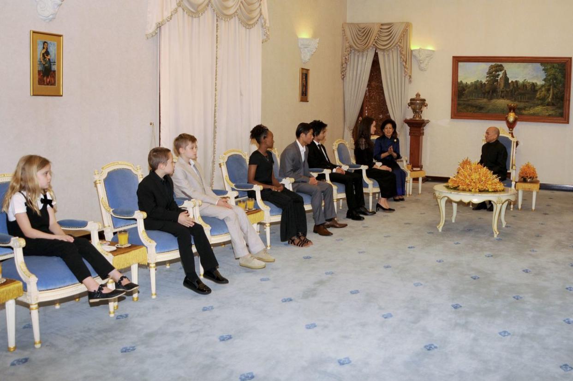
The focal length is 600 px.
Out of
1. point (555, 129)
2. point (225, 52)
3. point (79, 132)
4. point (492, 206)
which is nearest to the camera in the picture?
point (79, 132)

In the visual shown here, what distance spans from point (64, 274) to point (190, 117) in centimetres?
373

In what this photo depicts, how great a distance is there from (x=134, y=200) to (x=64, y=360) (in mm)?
2089

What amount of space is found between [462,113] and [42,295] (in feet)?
34.6

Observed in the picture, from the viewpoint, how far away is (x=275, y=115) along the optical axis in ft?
33.8

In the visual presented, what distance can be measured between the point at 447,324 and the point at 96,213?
394 centimetres

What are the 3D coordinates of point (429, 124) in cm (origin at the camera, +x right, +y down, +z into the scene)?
(319, -146, 1324)

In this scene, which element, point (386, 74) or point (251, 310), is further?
point (386, 74)

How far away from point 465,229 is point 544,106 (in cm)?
529

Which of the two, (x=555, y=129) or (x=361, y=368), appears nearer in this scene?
(x=361, y=368)

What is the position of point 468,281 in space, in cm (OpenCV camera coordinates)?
(183, 91, 597)

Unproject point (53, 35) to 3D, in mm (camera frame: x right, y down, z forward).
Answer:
(-2279, -1515, 5816)

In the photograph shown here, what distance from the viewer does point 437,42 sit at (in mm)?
12953

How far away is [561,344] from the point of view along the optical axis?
4.43 meters

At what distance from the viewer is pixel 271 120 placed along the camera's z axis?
10133 millimetres

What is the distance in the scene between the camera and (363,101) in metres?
13.6

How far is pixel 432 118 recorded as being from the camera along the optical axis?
13188 millimetres

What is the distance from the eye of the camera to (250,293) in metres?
5.50

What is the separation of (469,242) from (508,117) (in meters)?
5.43

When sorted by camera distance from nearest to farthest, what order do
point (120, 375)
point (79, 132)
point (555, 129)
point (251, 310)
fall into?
point (120, 375)
point (251, 310)
point (79, 132)
point (555, 129)

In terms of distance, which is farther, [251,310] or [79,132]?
[79,132]

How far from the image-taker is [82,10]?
615cm

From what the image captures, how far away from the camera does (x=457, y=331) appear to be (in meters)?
4.64
